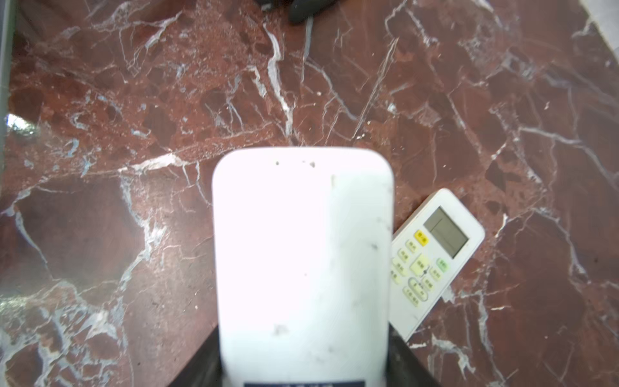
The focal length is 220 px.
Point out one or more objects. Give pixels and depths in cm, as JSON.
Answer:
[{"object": "white remote control", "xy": [422, 264], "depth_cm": 17.7}]

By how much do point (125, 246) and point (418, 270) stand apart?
23.2cm

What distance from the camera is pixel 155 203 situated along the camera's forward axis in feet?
0.59

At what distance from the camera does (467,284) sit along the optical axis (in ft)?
0.65

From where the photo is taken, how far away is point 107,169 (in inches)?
7.12

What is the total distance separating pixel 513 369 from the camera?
18.4cm

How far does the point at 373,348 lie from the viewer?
0.06 meters

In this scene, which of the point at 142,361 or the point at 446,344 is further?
the point at 446,344

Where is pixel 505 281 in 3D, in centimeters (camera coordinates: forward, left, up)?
(20.2, -19.0, -7.5)

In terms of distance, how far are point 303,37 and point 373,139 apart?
5.20 inches

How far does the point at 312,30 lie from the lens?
0.799ft

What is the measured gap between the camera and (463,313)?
0.624 feet

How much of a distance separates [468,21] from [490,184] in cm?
20.8

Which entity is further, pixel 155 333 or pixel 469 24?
pixel 469 24

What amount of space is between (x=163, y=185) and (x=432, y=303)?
0.777 ft

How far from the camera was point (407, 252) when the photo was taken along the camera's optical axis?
178 mm

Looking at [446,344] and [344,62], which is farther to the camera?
[344,62]

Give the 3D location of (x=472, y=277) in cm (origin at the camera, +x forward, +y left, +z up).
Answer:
(19.9, -15.6, -7.0)
